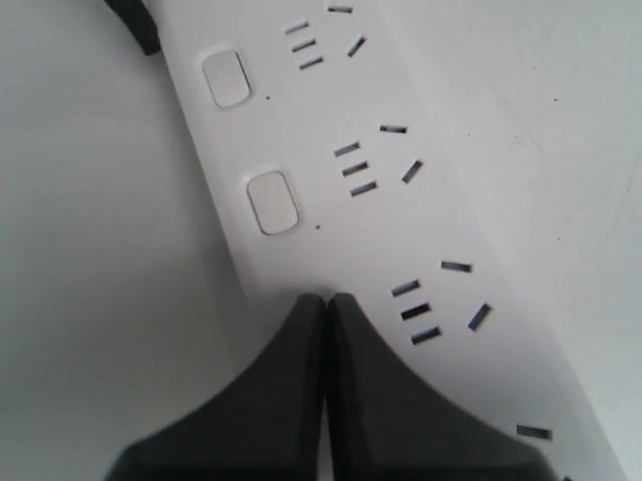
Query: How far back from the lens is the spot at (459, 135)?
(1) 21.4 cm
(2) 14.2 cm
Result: 2
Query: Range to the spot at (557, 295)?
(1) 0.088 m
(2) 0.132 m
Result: 2
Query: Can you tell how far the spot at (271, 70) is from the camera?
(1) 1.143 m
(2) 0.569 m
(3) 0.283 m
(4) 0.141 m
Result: 4
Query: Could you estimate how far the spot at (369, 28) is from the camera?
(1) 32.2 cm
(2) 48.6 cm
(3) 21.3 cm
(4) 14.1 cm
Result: 4
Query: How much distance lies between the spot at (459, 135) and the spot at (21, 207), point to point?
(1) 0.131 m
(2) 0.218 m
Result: 1
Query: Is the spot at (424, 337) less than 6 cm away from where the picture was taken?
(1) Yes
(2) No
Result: 2
